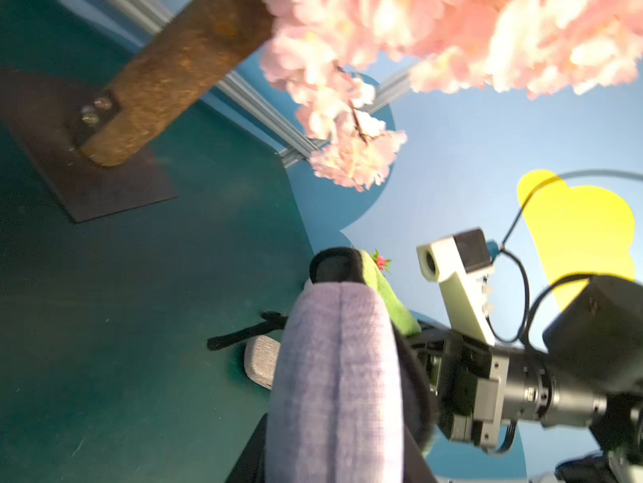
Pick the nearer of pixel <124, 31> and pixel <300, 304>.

pixel <300, 304>

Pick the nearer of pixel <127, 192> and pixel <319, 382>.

pixel <319, 382>

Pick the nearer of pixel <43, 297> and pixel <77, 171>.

pixel <43, 297>

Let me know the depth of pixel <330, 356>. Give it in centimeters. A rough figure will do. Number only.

7

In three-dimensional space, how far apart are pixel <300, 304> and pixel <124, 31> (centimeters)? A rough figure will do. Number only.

52

